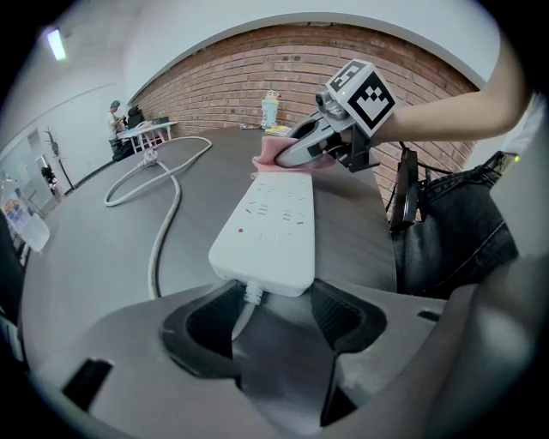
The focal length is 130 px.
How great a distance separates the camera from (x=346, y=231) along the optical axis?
0.170 m

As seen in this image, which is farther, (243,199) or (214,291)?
(243,199)

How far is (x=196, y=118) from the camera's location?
103.8 centimetres

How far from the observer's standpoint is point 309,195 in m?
0.164

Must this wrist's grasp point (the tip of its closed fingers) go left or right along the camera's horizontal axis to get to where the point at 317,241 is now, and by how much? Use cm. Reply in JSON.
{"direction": "right", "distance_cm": 4.4}

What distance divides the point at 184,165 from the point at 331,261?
0.336 meters

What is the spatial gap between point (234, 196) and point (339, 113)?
18.9cm

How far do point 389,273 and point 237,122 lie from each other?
1211mm

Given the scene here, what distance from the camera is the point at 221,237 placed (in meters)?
0.105

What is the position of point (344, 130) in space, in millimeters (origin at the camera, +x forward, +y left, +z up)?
(133, -88, 110)

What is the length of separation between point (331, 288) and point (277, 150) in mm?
201

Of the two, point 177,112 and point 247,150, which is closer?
point 247,150

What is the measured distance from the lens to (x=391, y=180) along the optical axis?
1.931 ft

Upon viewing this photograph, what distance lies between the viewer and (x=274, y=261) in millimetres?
96

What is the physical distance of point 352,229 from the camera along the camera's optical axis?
0.570 ft

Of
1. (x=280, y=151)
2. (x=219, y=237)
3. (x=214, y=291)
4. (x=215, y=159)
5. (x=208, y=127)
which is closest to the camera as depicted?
(x=214, y=291)

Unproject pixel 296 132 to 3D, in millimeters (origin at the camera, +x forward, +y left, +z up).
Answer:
(199, -37, 148)

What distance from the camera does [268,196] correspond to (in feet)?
0.502

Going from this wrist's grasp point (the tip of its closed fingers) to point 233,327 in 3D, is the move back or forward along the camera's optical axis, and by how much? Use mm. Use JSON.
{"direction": "back", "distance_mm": 30}

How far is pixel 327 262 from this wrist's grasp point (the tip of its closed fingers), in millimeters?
54

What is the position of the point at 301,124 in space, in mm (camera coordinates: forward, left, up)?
(194, -46, 162)

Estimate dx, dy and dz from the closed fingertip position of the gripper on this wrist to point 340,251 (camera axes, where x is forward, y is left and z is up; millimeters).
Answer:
(34, -72, 12)

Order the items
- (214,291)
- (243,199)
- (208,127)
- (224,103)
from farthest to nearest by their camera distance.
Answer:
(208,127), (224,103), (243,199), (214,291)

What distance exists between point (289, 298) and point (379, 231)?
0.180 meters

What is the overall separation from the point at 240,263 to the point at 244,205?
67mm

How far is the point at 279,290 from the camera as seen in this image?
0.095 meters
